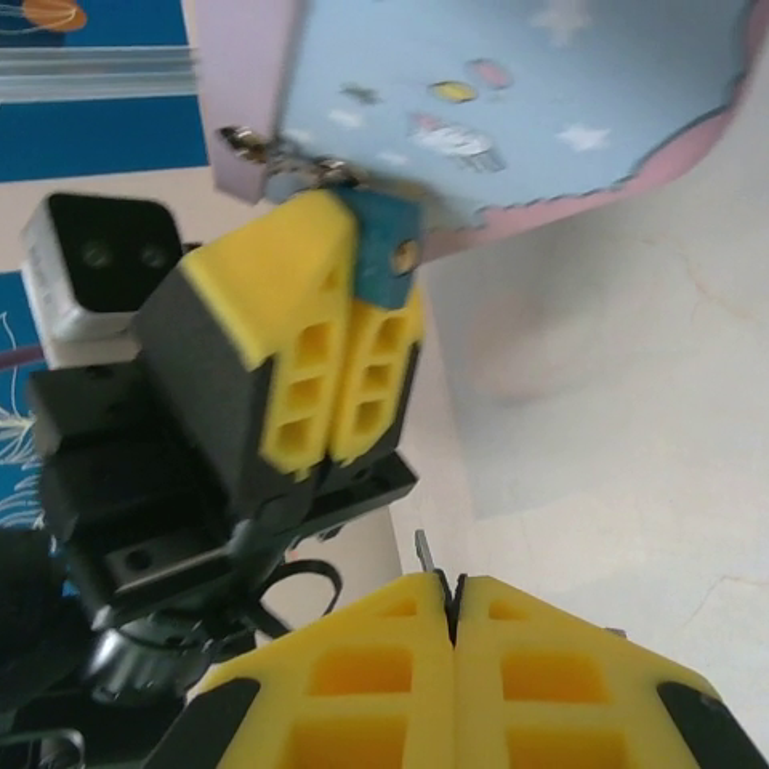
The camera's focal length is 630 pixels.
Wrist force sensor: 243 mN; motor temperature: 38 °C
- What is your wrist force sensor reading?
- My wrist force sensor reads 243 mN.
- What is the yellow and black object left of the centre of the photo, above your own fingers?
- Another robot gripper
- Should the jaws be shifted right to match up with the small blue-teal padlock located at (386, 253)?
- no
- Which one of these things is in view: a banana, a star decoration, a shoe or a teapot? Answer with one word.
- Star
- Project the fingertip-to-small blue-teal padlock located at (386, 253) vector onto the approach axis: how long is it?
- about 6.9 cm
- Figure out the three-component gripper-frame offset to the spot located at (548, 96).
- right by 1.3 cm; up by 6.9 cm; forward by 3.5 cm
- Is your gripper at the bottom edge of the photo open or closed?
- Closed, fingertips together
